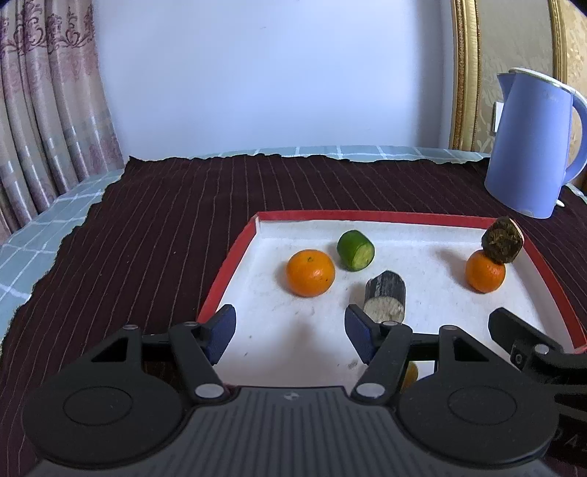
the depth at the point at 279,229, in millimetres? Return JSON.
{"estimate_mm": 291}
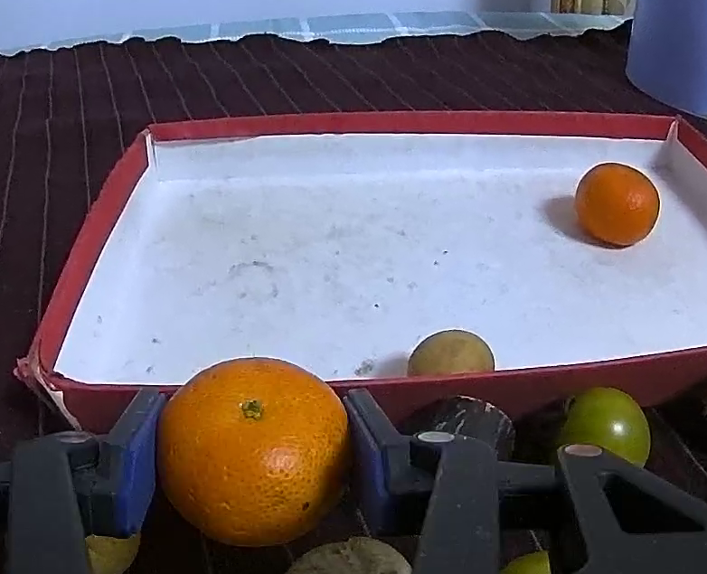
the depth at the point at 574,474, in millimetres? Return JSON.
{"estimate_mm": 90}
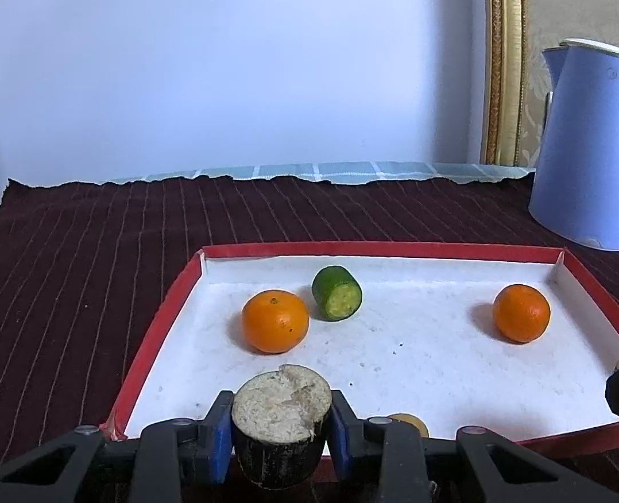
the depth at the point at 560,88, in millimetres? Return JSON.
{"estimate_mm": 404}
